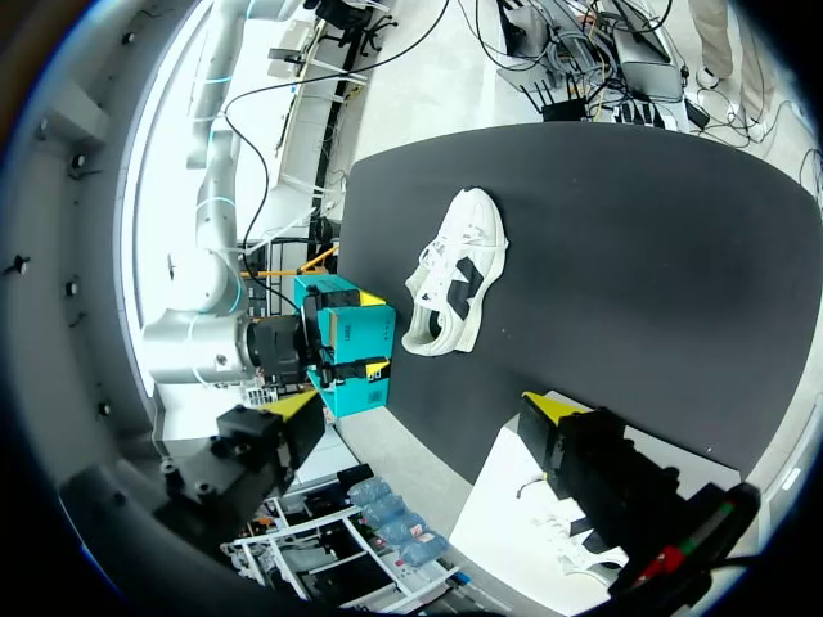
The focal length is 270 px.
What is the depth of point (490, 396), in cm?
45.2
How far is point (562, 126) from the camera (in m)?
0.304
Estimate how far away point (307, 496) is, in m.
2.193
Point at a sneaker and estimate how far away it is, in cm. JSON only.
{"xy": [464, 260], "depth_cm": 41.2}
